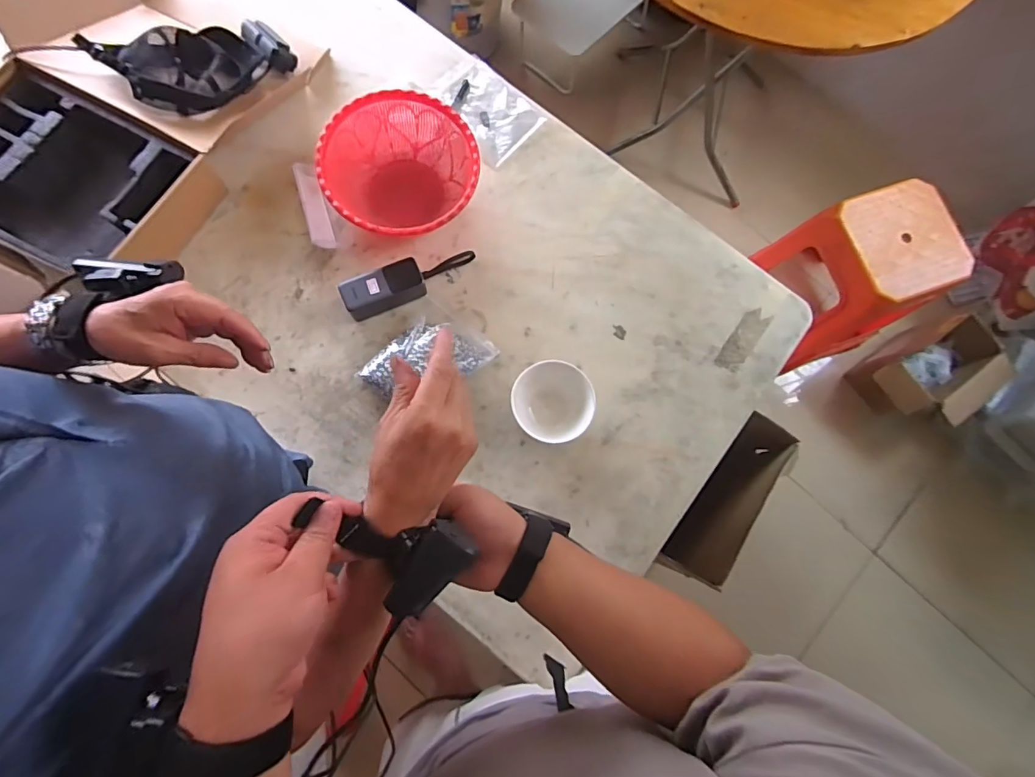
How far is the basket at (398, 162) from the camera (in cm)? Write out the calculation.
Endpoints: (314, 162), (481, 162)
True size ≈ 28.9 cm
Apparent size = 481 - 314 = 167 px
Focal length ≈ 490 px
Depth = focal length · true size / apparent size = 490 · 28.9 / 167 = 84.8 cm
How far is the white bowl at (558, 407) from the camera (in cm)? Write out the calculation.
Endpoints: (510, 402), (596, 402)
True size ≈ 14.2 cm
Apparent size = 596 - 510 = 86 px
Depth = focal length · true size / apparent size = 490 · 14.2 / 86 = 80.9 cm
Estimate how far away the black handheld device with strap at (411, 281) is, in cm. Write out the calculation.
Endpoints: (344, 306), (475, 254)
True size ≈ 23.9 cm
Apparent size = √((475 - 344)² + (306 - 254)²) = 141 px
Depth = focal length · true size / apparent size = 490 · 23.9 / 141 = 83.1 cm
